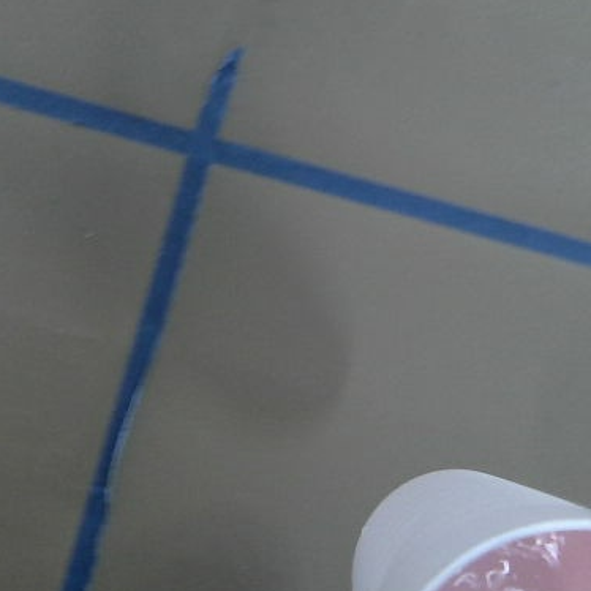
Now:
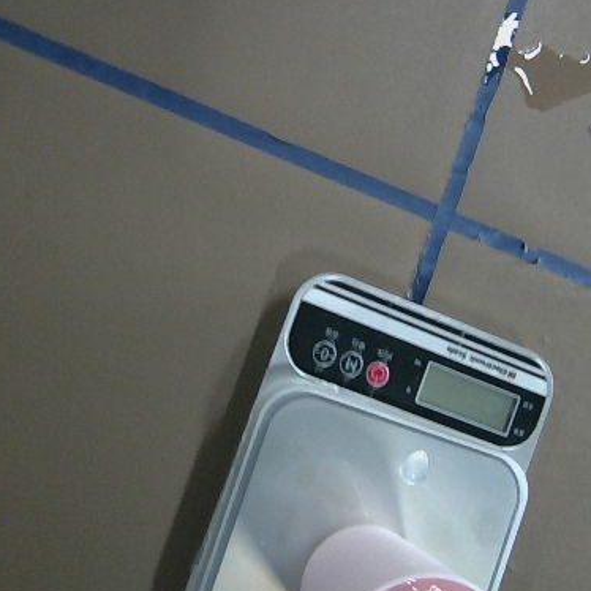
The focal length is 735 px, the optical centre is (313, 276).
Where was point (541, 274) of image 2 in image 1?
out of view
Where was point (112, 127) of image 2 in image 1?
out of view
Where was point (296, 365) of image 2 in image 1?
out of view
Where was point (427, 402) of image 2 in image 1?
out of view
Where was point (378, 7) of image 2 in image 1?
out of view
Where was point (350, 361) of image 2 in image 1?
out of view
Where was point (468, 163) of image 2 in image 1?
out of view
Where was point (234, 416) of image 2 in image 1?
out of view
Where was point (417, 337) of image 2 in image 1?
out of view
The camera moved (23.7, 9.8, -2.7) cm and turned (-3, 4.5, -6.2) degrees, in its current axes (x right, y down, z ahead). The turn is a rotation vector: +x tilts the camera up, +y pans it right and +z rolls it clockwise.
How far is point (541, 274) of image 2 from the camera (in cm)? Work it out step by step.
Match in image 1: out of view, so can't triangulate
Depth by eye ≈ 40.6 cm
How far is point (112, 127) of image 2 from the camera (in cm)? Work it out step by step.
Match in image 1: out of view, so can't triangulate
Depth by eye ≈ 35.7 cm
